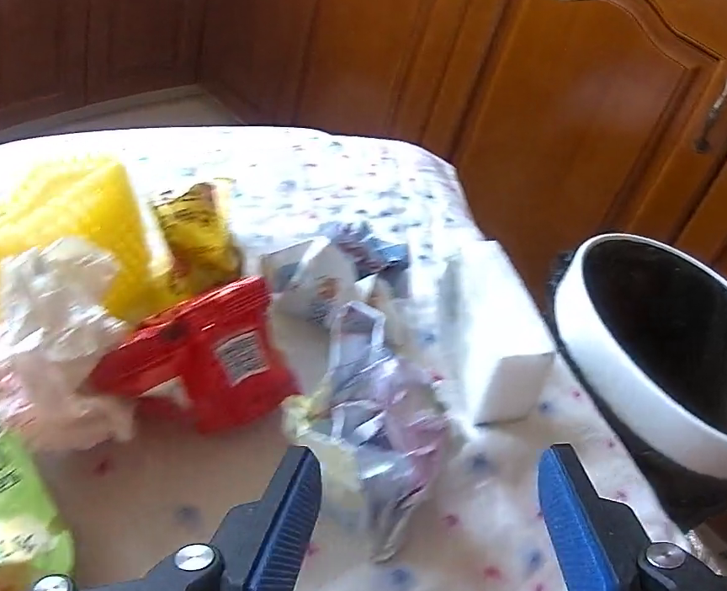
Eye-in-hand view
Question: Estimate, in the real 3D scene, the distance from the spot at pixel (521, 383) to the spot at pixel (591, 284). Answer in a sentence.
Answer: They're about 6.3 in apart.

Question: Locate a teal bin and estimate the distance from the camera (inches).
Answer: This photo doesn't show any teal bin.

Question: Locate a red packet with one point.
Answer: (220, 359)

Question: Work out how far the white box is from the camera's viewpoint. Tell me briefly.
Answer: Around 8.6 in.

